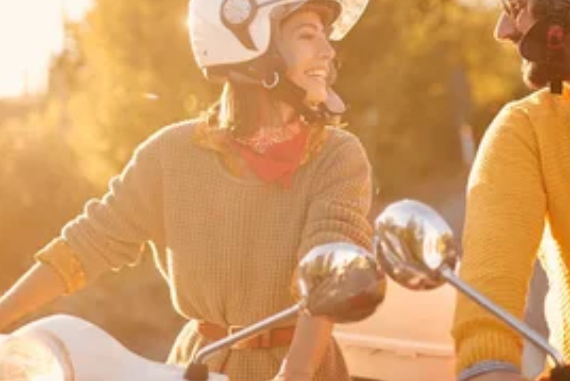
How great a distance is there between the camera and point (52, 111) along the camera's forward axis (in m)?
13.6

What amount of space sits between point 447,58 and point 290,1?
25.7m

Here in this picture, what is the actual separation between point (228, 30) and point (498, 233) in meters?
1.00

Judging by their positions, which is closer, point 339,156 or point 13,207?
point 339,156

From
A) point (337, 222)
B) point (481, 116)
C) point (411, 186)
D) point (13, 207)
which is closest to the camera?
point (337, 222)

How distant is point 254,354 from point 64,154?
10080 mm

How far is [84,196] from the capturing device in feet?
39.9

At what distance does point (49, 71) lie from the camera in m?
24.8

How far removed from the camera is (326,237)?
2.73 m

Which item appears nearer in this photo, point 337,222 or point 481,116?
point 337,222

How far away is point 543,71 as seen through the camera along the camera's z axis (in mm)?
2470

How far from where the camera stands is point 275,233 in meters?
2.92

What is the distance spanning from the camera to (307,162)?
3032 millimetres

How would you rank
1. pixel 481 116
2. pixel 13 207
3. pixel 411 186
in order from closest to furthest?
1. pixel 13 207
2. pixel 411 186
3. pixel 481 116

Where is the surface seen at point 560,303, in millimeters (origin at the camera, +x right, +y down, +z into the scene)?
(641, 262, 2541)

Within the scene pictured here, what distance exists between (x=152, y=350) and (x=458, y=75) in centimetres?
1768

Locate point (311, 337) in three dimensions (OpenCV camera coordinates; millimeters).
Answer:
(62, 335, 2528)

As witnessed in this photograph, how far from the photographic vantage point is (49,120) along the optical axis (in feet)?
44.4

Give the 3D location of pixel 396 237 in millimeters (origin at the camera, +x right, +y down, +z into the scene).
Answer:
(171, 71, 1670)

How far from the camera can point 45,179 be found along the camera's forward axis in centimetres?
1210

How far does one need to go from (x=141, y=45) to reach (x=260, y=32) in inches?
337

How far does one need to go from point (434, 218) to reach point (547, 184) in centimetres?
93

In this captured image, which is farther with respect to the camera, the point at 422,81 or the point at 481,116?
the point at 481,116
